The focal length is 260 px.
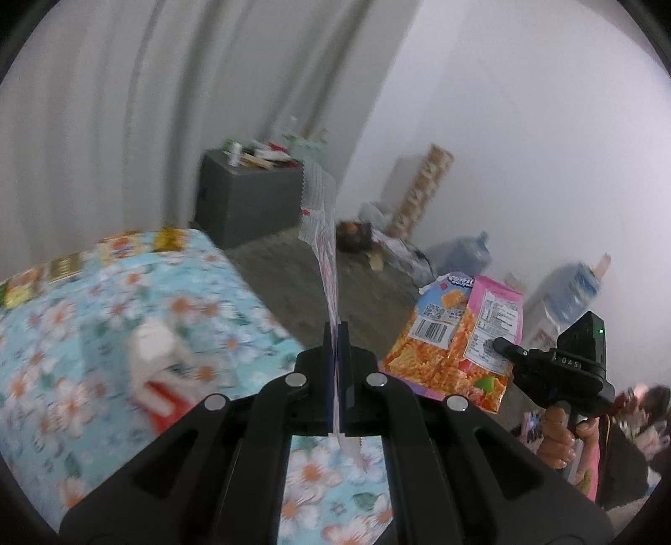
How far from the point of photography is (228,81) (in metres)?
0.850

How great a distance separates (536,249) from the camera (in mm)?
1332

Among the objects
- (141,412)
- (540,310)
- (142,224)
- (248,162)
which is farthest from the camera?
(540,310)

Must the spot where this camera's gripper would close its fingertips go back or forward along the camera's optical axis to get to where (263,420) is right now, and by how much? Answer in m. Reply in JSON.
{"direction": "back", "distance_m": 0.072}

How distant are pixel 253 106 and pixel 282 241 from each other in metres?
0.762

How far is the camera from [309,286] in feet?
3.956

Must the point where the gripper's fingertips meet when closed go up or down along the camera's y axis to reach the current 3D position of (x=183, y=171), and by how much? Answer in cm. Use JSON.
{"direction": "up", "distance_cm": 45.7}

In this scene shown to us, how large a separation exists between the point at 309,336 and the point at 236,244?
60.1 centimetres

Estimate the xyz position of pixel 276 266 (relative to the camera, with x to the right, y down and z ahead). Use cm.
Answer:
(-29.1, -0.4, 123.0)

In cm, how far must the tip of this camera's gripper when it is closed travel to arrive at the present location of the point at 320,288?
110.5

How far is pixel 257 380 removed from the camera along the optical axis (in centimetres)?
28.2

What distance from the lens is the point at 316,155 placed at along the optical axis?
4.418 ft

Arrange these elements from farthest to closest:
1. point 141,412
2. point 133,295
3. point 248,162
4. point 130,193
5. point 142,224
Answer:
point 248,162
point 142,224
point 130,193
point 133,295
point 141,412

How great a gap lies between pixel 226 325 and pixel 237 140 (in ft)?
3.866

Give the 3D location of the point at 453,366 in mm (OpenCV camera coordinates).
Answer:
(122, 104, 238)

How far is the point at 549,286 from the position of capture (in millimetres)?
1330

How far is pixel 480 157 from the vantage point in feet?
4.471

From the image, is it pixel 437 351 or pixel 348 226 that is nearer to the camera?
pixel 437 351

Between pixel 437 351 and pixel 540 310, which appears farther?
pixel 540 310

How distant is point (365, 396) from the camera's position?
0.076 m

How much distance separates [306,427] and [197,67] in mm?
1119

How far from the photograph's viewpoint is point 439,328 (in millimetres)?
274

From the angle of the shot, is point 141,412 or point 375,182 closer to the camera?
point 141,412

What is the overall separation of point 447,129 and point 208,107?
142.2 cm

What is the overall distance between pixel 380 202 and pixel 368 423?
1924 millimetres

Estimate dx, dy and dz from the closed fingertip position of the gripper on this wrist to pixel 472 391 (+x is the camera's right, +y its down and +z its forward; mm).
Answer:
(141, 95, 89)

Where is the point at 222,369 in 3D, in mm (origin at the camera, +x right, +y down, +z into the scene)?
(-139, 124, 274)
